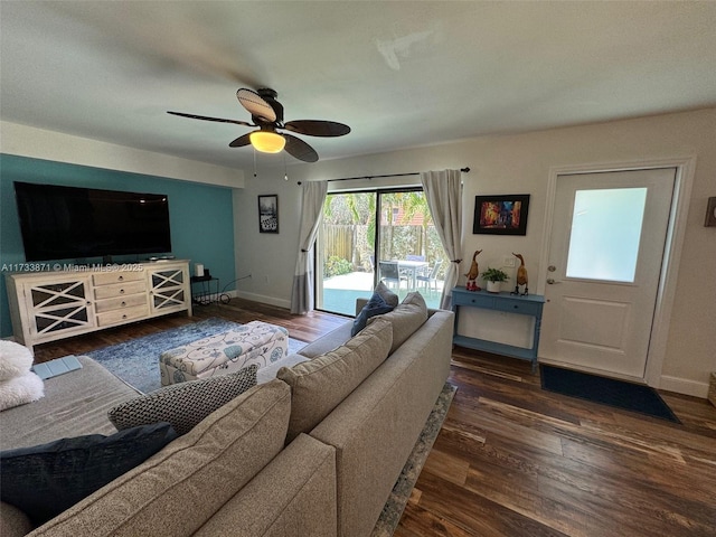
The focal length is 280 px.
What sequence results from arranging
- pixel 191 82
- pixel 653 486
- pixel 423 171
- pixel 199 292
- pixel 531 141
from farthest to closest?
pixel 199 292 → pixel 423 171 → pixel 531 141 → pixel 191 82 → pixel 653 486

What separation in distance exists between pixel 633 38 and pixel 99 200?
195 inches

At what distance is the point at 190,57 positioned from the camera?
1689 mm

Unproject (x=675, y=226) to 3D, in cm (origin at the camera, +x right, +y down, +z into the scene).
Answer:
(263, -35, 236)

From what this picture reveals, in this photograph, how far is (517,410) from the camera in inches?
85.7

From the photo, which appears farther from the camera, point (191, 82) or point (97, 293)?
point (97, 293)

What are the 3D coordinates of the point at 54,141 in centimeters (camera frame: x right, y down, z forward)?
(-324, -136, 304)

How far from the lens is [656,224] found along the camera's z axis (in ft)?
8.17

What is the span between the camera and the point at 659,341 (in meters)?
2.49

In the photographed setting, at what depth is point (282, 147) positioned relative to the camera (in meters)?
2.15

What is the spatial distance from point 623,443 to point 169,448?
259 cm

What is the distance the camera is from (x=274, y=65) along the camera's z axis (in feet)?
5.75

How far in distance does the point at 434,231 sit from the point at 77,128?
4.01m

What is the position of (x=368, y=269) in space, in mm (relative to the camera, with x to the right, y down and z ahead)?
(161, 8, 4293)

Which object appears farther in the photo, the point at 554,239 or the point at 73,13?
the point at 554,239

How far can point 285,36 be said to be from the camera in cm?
149

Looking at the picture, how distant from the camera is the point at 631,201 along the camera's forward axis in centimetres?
256

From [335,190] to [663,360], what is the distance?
13.0 ft

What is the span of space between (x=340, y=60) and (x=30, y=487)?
2124 mm

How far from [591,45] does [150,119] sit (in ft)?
11.1

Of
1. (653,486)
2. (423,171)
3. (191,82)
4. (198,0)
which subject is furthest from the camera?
(423,171)

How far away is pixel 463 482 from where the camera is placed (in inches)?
61.6

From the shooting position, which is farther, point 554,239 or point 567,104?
point 554,239
